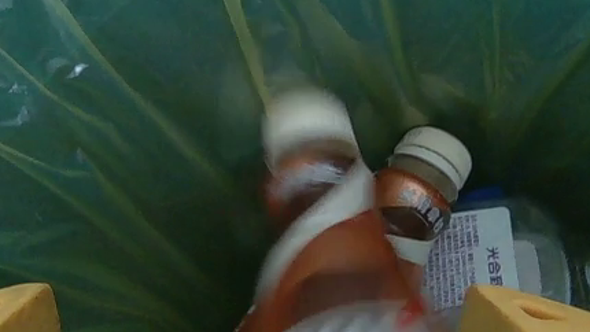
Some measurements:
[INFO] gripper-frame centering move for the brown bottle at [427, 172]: 7 cm right; 5 cm down
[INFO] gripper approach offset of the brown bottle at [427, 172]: 12 cm
